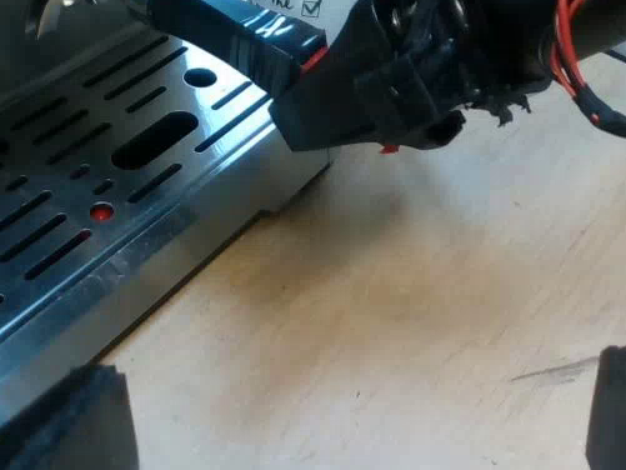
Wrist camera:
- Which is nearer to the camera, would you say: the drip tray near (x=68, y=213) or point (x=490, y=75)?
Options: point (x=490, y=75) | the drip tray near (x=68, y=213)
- point (x=490, y=75)
